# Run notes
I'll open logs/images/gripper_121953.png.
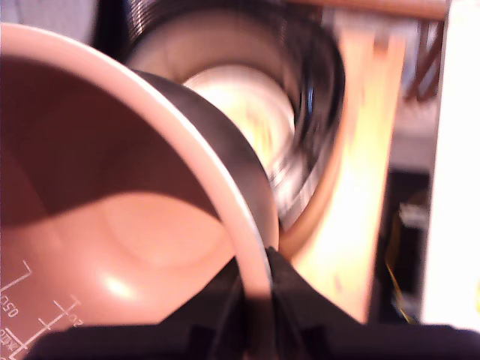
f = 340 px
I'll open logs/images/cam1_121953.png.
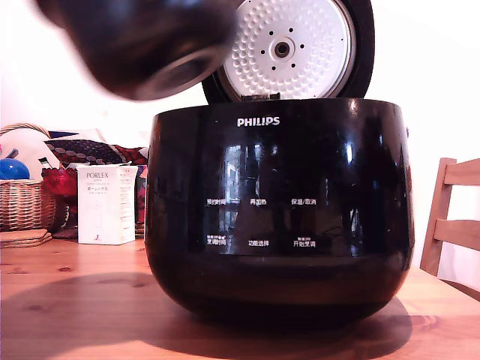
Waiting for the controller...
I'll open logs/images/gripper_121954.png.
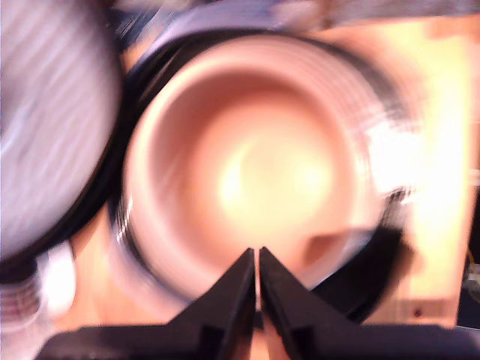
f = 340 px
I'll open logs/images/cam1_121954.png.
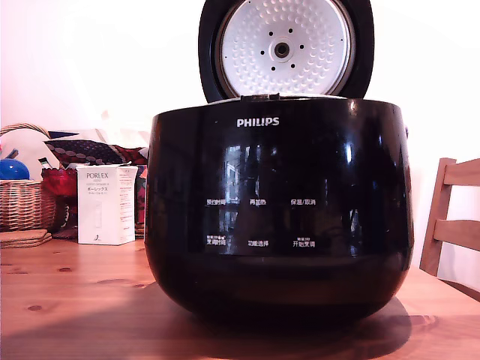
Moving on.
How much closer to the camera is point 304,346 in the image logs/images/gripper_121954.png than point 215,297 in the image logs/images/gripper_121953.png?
3.2 centimetres
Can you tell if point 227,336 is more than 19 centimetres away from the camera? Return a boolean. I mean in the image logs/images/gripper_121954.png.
false
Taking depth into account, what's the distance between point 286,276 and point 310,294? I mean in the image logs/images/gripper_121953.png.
~1.3 centimetres
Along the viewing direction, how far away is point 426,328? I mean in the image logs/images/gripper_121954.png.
~5.6 centimetres
